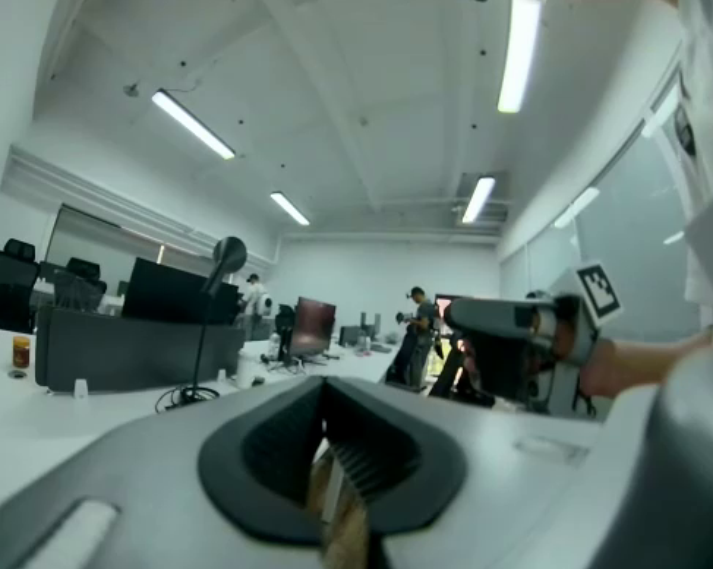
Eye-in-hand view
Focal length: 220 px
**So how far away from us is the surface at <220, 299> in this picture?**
About 104.9 centimetres from the camera.

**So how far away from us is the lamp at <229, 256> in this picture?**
About 73.5 centimetres from the camera.

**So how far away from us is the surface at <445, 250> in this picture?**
About 467.2 centimetres from the camera.

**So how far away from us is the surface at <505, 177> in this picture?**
About 341.2 centimetres from the camera.

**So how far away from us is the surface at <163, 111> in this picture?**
About 178.5 centimetres from the camera.

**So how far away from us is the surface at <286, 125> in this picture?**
About 253.0 centimetres from the camera.

